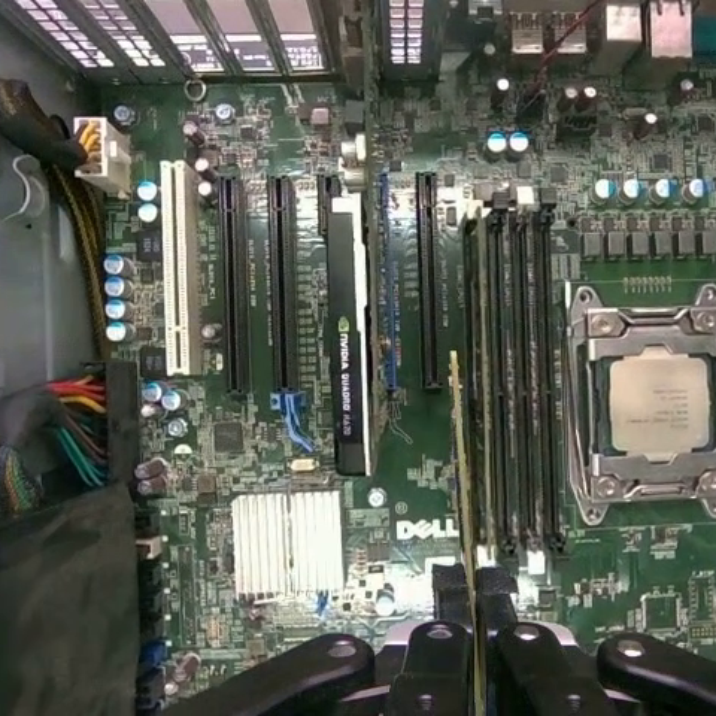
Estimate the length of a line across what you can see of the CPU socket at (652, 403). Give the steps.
Actual span ≈ 8.2 cm
Edge pixels: (648, 307), (657, 498)
Span in pixels = √((657 − 648)² + (498 − 307)²) = 191 px
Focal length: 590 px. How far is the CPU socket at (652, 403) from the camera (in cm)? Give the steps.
Distance = focal length × actual span ÷ span in pixels = 590 × 8.2 ÷ 191 = 25.3 cm
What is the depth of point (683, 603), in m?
0.26
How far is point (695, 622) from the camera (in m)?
0.26
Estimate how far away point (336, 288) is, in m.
0.18
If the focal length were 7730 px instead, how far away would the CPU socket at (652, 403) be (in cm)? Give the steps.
Distance = focal length × actual span ÷ span in pixels = 7730 × 8.2 ÷ 191 = 331.9 cm
